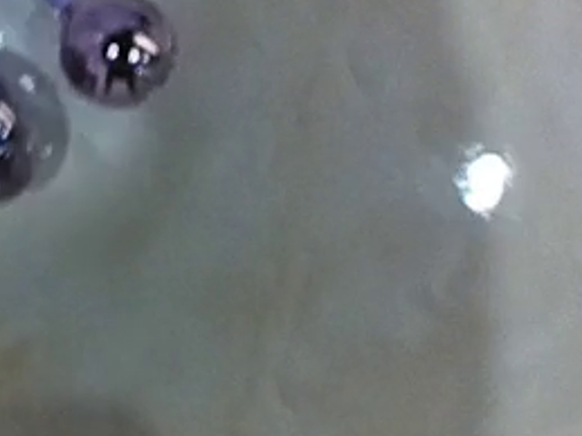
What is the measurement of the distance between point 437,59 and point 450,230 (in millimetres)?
22

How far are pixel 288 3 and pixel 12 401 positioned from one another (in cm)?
6.1

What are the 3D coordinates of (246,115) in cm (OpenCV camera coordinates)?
(-0.5, -1.2, 9.1)

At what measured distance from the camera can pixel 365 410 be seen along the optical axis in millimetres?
102

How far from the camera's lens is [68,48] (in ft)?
0.264

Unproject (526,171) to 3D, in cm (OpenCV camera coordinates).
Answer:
(3.2, -0.6, 10.0)

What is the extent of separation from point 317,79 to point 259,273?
2.5 cm

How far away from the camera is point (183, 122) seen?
89mm

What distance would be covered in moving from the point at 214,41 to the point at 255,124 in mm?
11

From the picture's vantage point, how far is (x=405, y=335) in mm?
101

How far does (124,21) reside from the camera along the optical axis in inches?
3.14

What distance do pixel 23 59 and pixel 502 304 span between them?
7.0 centimetres

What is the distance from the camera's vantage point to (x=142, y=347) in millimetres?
94

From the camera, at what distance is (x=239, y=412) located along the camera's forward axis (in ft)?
0.322

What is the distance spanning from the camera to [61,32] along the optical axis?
0.083 meters

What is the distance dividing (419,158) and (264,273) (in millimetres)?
24

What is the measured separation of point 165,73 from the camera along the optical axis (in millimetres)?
86

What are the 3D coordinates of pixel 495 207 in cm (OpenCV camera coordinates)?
(2.7, -0.2, 10.0)
